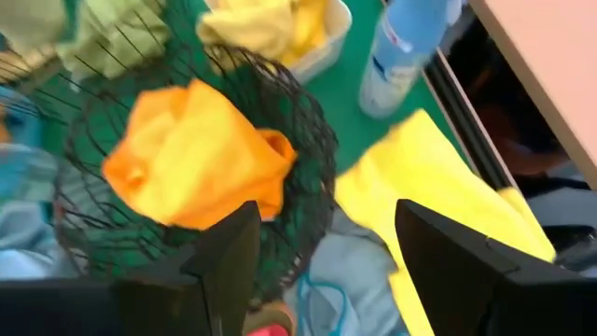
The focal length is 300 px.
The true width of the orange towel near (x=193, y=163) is 5.8 inches.
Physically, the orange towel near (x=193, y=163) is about 8.4 inches in length.
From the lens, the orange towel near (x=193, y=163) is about 11.8 inches away.
